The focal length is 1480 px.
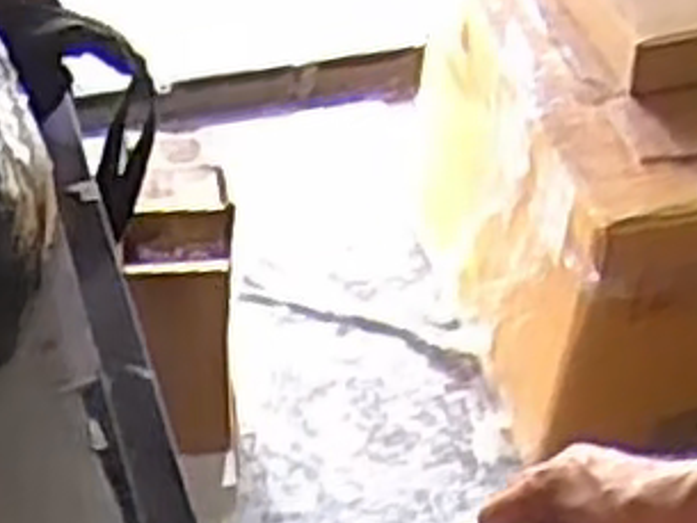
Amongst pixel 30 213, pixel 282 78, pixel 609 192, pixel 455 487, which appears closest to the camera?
pixel 30 213

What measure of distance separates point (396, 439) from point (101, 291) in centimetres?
97.4

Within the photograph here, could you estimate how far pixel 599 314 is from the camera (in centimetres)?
156.5

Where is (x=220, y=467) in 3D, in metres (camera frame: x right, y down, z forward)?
(-0.142, 0.227, 1.634)

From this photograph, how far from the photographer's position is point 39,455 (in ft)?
2.679

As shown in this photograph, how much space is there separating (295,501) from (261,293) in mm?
337

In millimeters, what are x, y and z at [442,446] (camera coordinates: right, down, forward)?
(114, 228, 1841)

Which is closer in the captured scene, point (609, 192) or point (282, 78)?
point (609, 192)

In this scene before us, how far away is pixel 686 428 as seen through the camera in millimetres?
1745

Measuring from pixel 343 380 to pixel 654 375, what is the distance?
0.417 m

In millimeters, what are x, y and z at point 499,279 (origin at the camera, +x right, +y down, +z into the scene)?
(193, 23, 1930)

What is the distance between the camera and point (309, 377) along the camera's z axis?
190.5cm

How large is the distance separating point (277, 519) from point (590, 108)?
0.603 meters

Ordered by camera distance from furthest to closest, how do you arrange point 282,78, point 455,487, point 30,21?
point 282,78, point 455,487, point 30,21

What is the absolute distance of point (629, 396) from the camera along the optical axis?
1.676 metres

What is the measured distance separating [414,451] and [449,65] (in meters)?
0.628

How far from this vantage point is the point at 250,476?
179.5cm

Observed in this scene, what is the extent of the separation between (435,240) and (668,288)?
1.955 ft

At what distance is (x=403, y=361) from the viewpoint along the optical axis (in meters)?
1.923

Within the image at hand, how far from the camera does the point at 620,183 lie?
1538mm

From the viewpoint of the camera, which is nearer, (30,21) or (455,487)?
(30,21)

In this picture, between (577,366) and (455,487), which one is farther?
(455,487)

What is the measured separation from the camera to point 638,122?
5.204 feet
